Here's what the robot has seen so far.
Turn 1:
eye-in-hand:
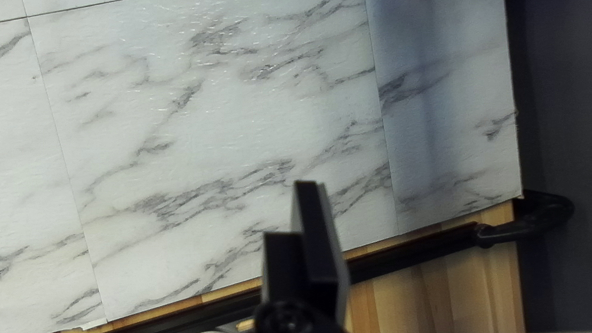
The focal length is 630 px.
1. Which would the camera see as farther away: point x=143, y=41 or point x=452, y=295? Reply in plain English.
Out of point x=143, y=41 and point x=452, y=295, the one further from the camera is point x=452, y=295.
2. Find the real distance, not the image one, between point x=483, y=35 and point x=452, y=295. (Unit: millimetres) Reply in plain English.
The distance from point x=483, y=35 to point x=452, y=295 is 277 millimetres.
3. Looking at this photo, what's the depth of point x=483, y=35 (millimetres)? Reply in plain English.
Seen from the camera, point x=483, y=35 lies at a depth of 669 millimetres.
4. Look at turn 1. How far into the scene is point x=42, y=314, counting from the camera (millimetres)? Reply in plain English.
The distance from the camera to point x=42, y=314 is 537 millimetres.
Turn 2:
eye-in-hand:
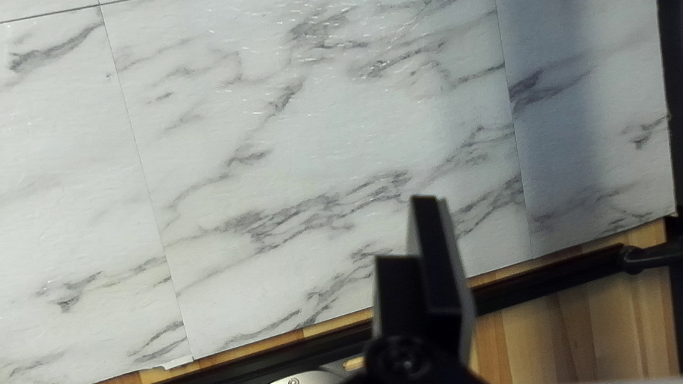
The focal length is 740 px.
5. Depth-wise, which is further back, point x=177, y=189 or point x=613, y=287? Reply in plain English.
Comparing point x=177, y=189 with point x=613, y=287, the object at greater depth is point x=613, y=287.
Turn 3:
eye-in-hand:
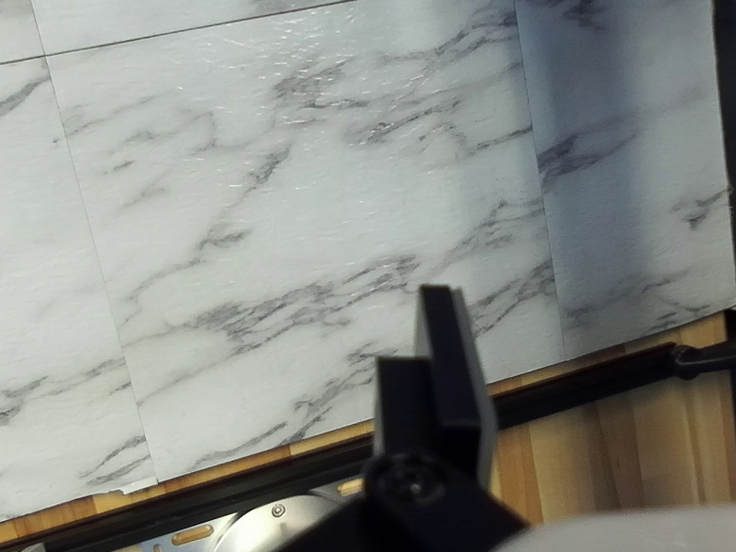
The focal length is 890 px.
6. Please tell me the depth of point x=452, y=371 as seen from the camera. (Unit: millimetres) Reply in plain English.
The depth of point x=452, y=371 is 121 millimetres.
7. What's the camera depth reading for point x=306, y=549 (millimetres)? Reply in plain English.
Relative to the camera, point x=306, y=549 sits at a depth of 102 millimetres.
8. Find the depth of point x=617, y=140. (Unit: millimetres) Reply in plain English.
The camera is separated from point x=617, y=140 by 644 millimetres.
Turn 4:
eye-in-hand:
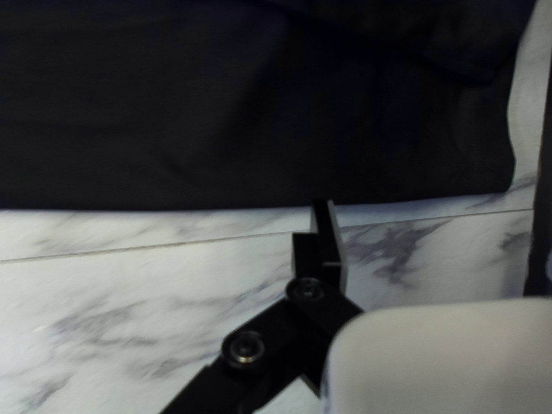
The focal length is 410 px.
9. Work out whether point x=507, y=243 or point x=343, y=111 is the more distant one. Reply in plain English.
Seen from the camera, of point x=507, y=243 and point x=343, y=111 the further one is point x=507, y=243.
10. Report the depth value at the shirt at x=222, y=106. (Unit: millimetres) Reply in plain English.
The camera's distance to the shirt at x=222, y=106 comes out to 236 millimetres.
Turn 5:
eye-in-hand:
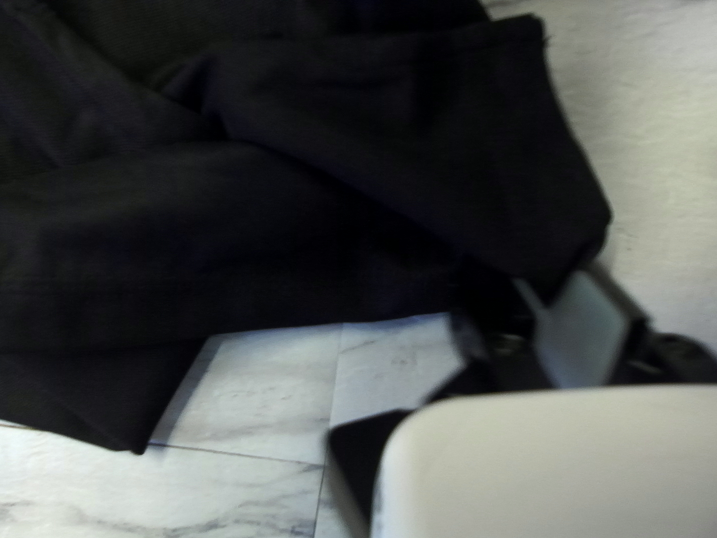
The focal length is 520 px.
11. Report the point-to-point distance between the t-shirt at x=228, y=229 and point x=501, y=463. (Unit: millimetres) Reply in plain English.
A string stretched from the t-shirt at x=228, y=229 to point x=501, y=463 would measure 101 millimetres.
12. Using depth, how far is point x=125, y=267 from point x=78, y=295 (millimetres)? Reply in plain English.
The actual distance between point x=125, y=267 and point x=78, y=295 is close to 16 millimetres.
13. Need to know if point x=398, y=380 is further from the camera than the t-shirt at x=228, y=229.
yep
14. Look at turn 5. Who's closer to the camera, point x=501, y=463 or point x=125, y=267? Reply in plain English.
The nearer to the camera, of point x=501, y=463 and point x=125, y=267, is point x=501, y=463.
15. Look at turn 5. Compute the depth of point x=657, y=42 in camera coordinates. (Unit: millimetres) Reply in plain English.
From where the picture was taken, point x=657, y=42 is about 172 millimetres away.
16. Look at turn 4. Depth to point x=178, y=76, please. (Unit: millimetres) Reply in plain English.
As far as I can tell, point x=178, y=76 is 230 millimetres from the camera.
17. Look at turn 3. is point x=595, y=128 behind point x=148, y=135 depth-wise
yep
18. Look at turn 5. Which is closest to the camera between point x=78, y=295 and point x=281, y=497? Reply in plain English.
In the depth comparison of point x=78, y=295 and point x=281, y=497, the closer one is point x=78, y=295.
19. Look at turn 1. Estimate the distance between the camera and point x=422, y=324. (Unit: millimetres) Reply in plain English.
Point x=422, y=324 sits 700 millimetres from the camera.
